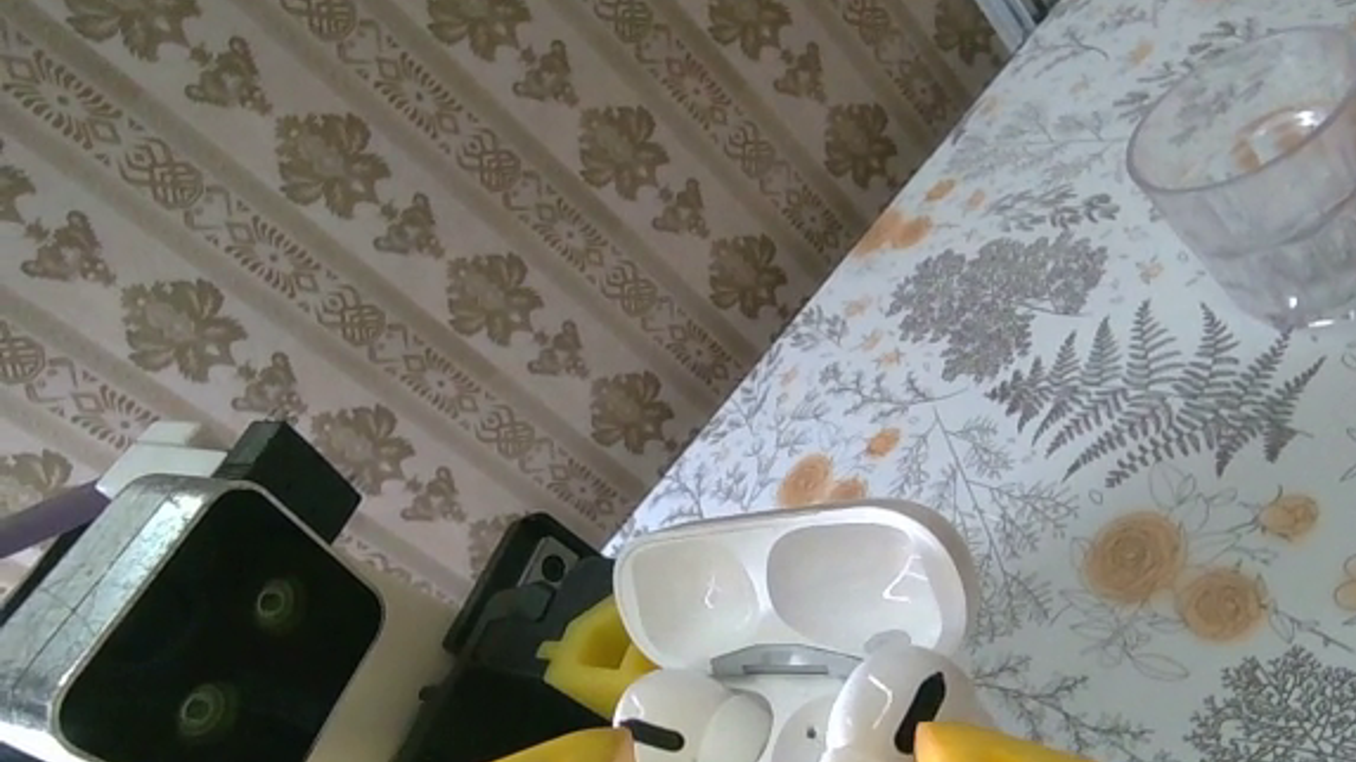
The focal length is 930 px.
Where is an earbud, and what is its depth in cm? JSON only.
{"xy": [701, 732], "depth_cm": 12.3}
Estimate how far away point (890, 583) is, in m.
0.115
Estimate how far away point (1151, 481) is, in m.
0.374
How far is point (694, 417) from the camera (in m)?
0.750
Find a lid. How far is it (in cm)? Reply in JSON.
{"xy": [838, 578], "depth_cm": 12.0}
